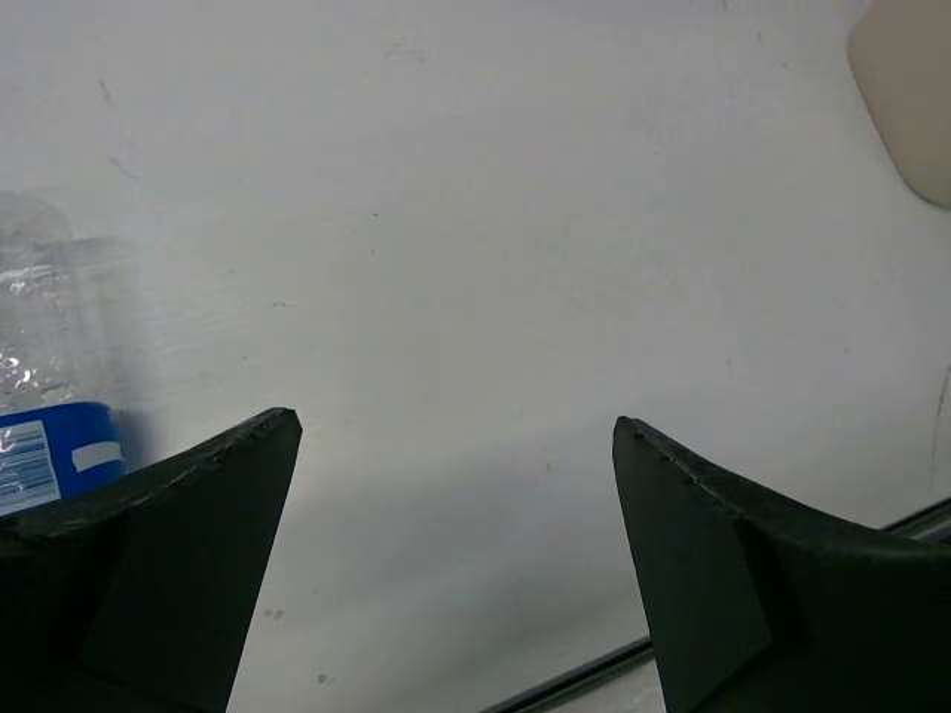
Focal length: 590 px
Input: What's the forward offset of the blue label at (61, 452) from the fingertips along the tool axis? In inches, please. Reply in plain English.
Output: The blue label at (61, 452) lies ahead of the gripper tips, along the gripper axis, by 1.4 in.
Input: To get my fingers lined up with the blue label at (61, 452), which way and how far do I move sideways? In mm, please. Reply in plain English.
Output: The lateral move that lines the hand up with the blue label at (61, 452) is 160 mm to the left.
